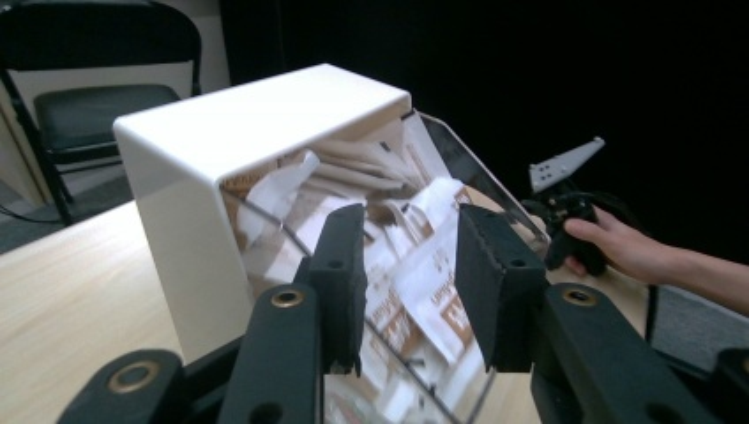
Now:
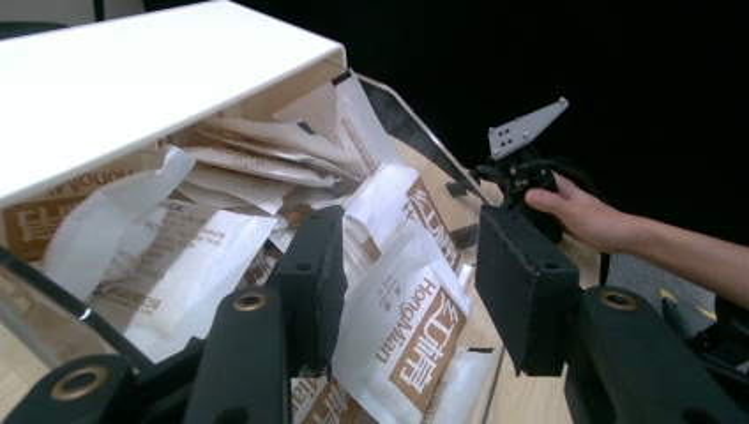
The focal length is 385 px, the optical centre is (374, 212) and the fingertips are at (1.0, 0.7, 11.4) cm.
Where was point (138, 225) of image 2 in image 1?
[283, 199]
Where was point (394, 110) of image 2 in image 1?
[446, 139]
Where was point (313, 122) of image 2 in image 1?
[389, 143]
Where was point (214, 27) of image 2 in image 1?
[323, 81]
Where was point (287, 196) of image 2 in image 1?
[367, 196]
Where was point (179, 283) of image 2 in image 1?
[302, 241]
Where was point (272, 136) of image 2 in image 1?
[359, 154]
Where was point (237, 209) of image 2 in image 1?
[339, 196]
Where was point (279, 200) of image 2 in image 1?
[363, 197]
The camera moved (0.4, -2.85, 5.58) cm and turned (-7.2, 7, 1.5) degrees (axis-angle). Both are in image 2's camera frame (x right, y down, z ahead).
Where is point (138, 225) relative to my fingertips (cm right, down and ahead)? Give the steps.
Match in image 1: (283, 199)
Lens distortion: small
With the camera's turn undone = (283, 199) rotated by (7.2, -7, -1.5) degrees = (229, 152)
Shift in x = 229 - 138 = 91 px
Pixels from centre = 229 - 374 = -145 px
Depth = (focal length * move right - pixels from centre * move ahead) / shift = (385 * 0.4 - (-145) * 5.58) / 91 = (154 - (-809.1)) / 91 = 963.1 / 91 = 10.6 cm
Right of the camera = (x - centre x) * depth / focal length = (138 - 374) * 10.6 / 385 = -6.5 cm
Down from the camera = (y - centre y) * depth / focal length = (225 - 212) * 10.6 / 385 = 0.4 cm
Offset = (right, down, depth) - fingertips = (-6.5, 0.4, 10.6) - (1.0, 0.7, 11.4) = (-7.5, -0.3, -0.8) cm
Between the fingers? no
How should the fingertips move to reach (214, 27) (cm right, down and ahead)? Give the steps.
Match in image 1: (323, 81)
Lens distortion: small
With the camera's turn undone = (323, 81) rotated by (7.2, -7, -1.5) degrees = (266, 22)
Shift in x = 266 - 214 = 52 px
Pixels from centre = 266 - 374 = -108 px
Depth = (focal length * move right - pixels from centre * move ahead) / shift = (385 * 0.4 - (-108) * 5.58) / 52 = (154 - (-602.64)) / 52 = 756.64 / 52 = 14.6 cm
Right of the camera = (x - centre x) * depth / focal length = (214 - 374) * 14.6 / 385 = -6.1 cm
Down from the camera = (y - centre y) * depth / focal length = (27 - 212) * 14.6 / 385 = -7.0 cm
Offset = (right, down, depth) - fingertips = (-6.1, -7.0, 14.6) - (1.0, 0.7, 11.4) = (-7.1, -7.7, 3.2) cm
Between the fingers? no
